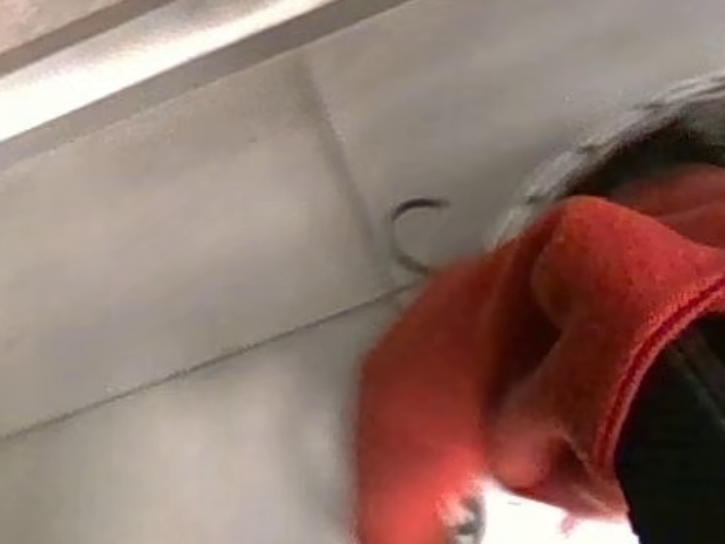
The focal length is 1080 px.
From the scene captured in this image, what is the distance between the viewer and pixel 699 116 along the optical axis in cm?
69.1

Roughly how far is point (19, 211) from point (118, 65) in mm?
192

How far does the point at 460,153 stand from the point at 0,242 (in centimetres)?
43.2

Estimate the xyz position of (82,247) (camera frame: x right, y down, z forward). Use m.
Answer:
(-0.265, -0.024, 0.992)

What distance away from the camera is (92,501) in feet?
3.199

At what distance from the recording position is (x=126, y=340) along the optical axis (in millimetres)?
985

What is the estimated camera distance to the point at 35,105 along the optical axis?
2.991 feet

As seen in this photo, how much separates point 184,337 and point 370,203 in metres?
0.207

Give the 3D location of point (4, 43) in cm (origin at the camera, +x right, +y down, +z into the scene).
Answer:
(-25.3, -16.4, 73.3)

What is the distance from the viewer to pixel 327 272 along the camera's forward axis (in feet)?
3.238

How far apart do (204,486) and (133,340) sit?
14.9cm

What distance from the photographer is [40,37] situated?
0.736 meters

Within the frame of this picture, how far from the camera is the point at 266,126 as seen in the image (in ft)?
3.277

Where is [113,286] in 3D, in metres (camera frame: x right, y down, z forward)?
(-0.234, 0.012, 0.989)

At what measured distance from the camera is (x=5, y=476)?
0.978m

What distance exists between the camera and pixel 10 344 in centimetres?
98.6
